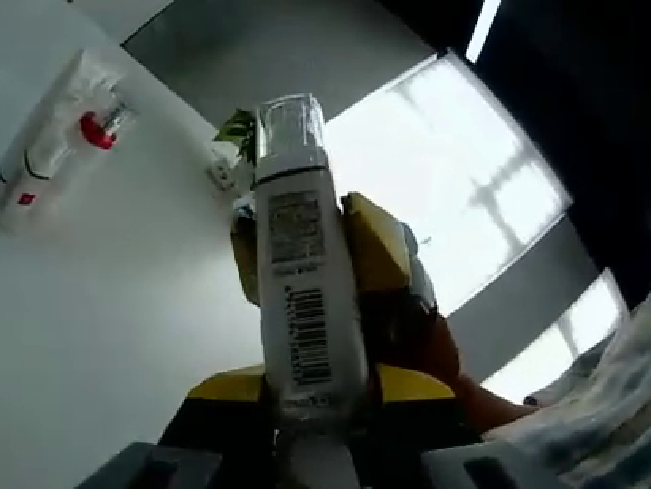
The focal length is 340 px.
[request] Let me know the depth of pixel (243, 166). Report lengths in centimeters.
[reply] 101.2 cm
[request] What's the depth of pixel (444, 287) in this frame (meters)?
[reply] 2.415 m
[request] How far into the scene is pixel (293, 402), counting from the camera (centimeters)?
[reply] 9.0 cm
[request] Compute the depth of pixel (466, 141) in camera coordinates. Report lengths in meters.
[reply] 2.432 m
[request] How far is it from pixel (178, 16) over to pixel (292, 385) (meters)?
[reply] 3.711 m
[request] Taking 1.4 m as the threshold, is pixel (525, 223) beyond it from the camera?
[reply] yep
